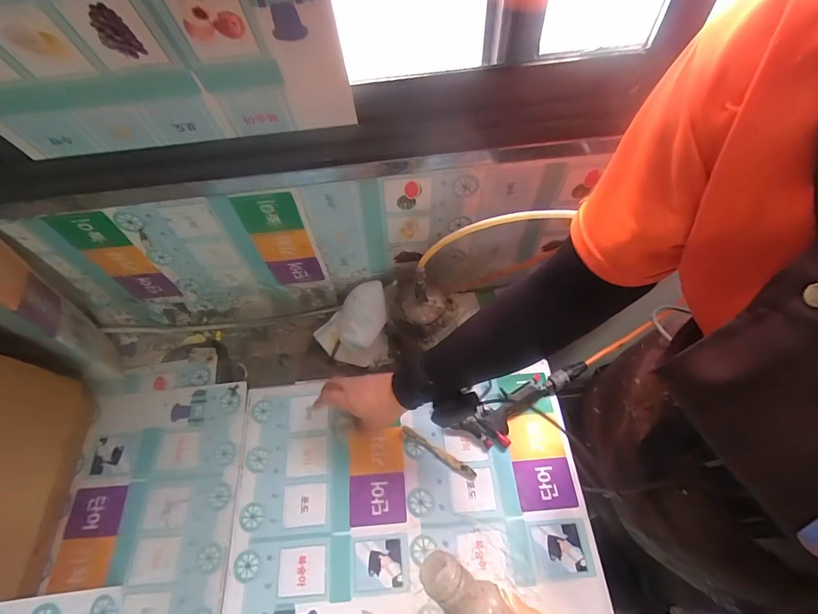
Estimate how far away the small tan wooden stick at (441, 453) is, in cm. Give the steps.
Edges: (401, 430), (475, 477)
True size ≈ 14.3 cm
Apparent size = √((475 - 401)² + (477 - 430)²) = 88 px
Focal length ≈ 410 px
Depth = focal length × true size / apparent size = 410 × 14.3 / 88 = 66.6 cm
